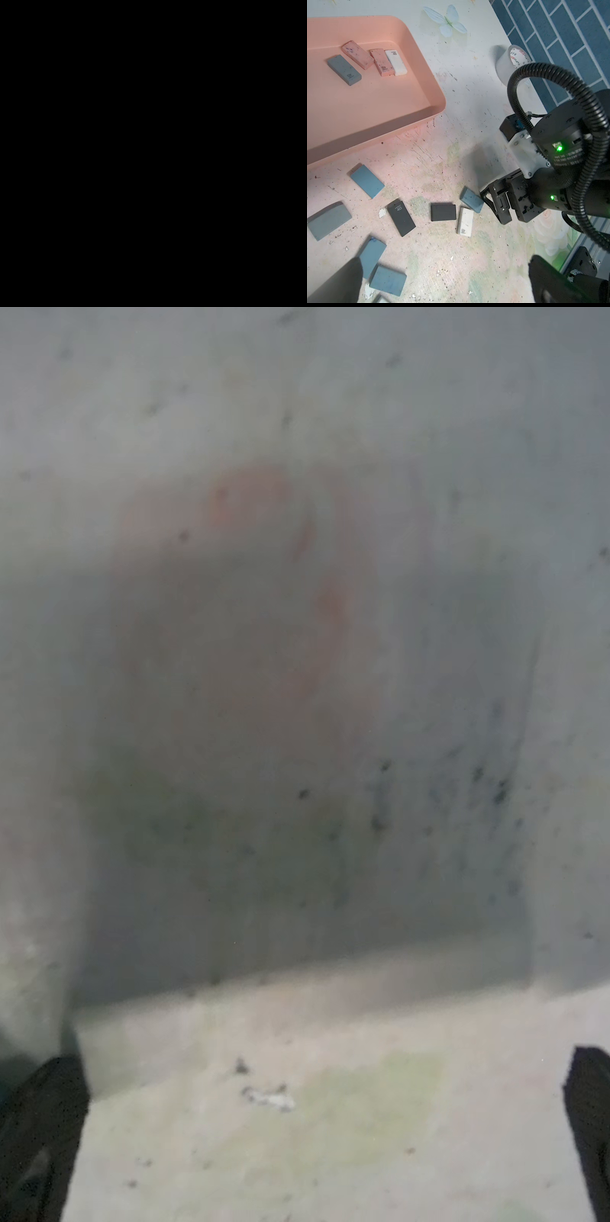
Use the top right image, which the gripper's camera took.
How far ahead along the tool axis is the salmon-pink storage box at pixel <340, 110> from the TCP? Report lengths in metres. 0.208 m
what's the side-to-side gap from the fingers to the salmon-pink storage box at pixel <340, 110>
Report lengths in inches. 6.5 in left
